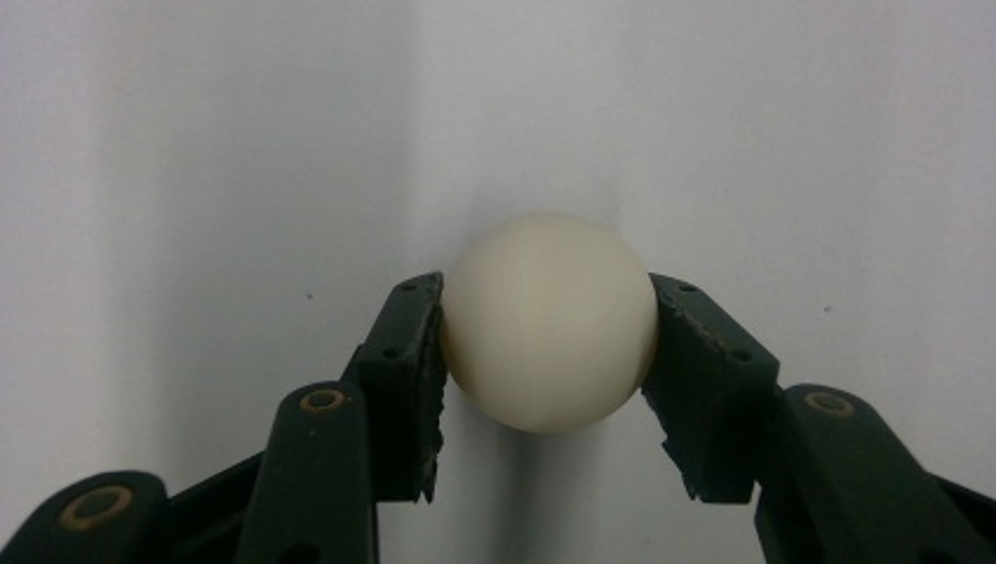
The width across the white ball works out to 3.4 cm.
